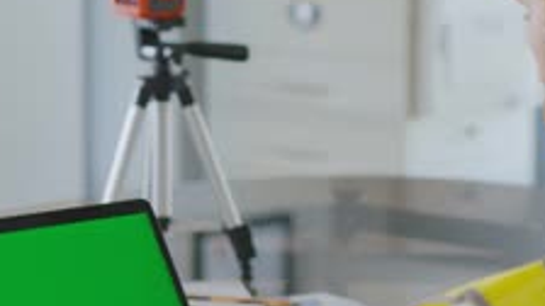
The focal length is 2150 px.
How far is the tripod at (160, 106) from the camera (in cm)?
293.8
